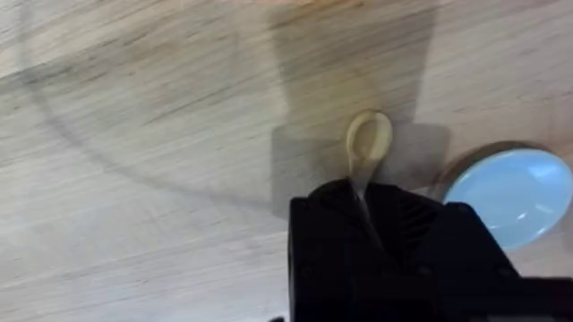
Operator: The spot at pixel (466,121) or the spot at pixel (92,297): which one is nearer the camera? Answer in a sentence.
Robot: The spot at pixel (466,121) sits closer.
Operator: Depth reading at the spot at pixel (557,83)? A rough figure will do. Answer in a sentence.
Robot: The camera is 177 mm from the spot at pixel (557,83).
Operator: If you measured straight from the spot at pixel (418,188) to the spot at pixel (498,80) with a ruler, what would you get? A rough figure will do. Tell me briefly.
Robot: Just about 75 mm.
Operator: Please report the distance between the lens and the spot at pixel (278,99). A rough figure will do. Answer in a sentence.
Robot: I'd estimate 180 mm.
Operator: I need to know which is nearer the camera, the spot at pixel (498,80) or the spot at pixel (418,188). Answer in a sentence.
Robot: It's the spot at pixel (498,80).
Operator: Report the depth value at the spot at pixel (165,249). A rough figure will do. Answer in a sentence.
Robot: I'd estimate 234 mm.
Operator: How far are the spot at pixel (165,249) and the spot at pixel (92,297) from each other? A rough figure will do. Answer in a sentence.
Robot: I get 84 mm.
